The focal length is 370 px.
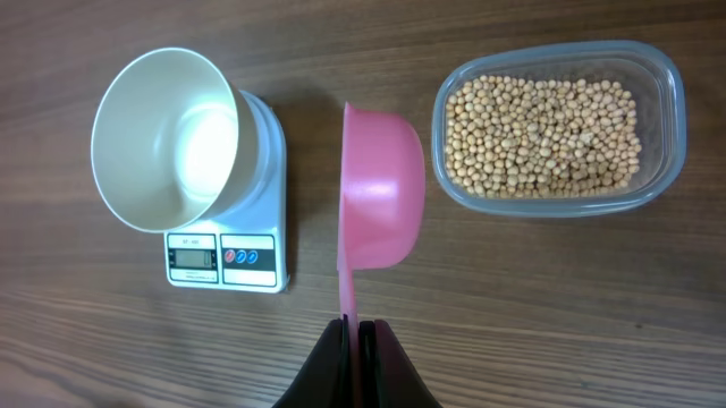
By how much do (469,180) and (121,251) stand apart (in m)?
0.44

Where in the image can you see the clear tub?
(672,113)

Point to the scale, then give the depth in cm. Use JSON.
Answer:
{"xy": [227, 260], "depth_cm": 39.8}

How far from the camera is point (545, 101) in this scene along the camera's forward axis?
291 millimetres

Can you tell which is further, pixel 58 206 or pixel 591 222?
pixel 58 206

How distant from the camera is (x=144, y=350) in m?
0.45

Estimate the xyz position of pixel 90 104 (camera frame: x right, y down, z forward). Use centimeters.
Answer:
(-37.4, -13.8, 50.6)

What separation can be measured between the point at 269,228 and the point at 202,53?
0.798 ft

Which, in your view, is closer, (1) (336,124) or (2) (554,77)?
(2) (554,77)

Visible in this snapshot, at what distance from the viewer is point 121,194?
1.171 feet

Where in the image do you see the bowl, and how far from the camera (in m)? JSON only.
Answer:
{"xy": [136, 147], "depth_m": 0.382}

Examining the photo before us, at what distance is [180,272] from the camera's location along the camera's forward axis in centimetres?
41.8

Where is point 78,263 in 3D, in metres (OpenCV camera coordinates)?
(-0.380, 0.081, 0.493)

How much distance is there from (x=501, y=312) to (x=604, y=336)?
0.08m

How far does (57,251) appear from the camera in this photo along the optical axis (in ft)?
1.67

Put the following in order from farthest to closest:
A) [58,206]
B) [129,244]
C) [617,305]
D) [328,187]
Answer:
[58,206], [129,244], [328,187], [617,305]

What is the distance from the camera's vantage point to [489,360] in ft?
1.07

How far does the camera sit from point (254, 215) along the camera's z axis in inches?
15.12

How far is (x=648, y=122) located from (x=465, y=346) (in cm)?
22.9

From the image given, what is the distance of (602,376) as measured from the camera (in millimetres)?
299
